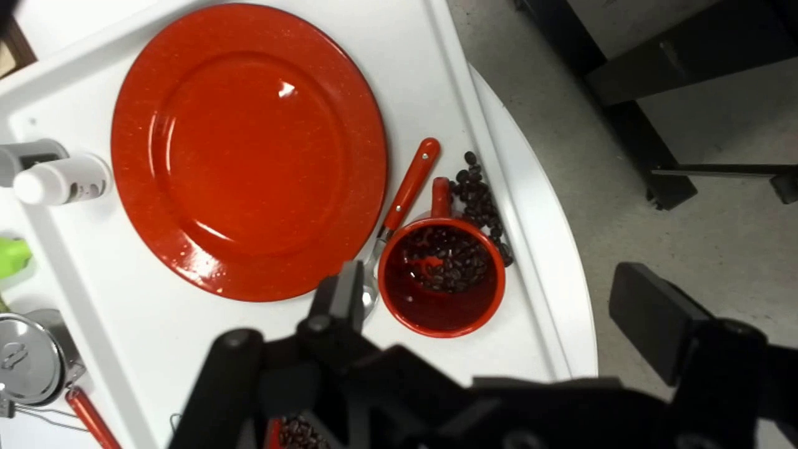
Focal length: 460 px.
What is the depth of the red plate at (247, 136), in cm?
42.5
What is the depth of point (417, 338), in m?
0.423
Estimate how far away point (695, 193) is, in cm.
99.7
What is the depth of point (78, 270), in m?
0.475
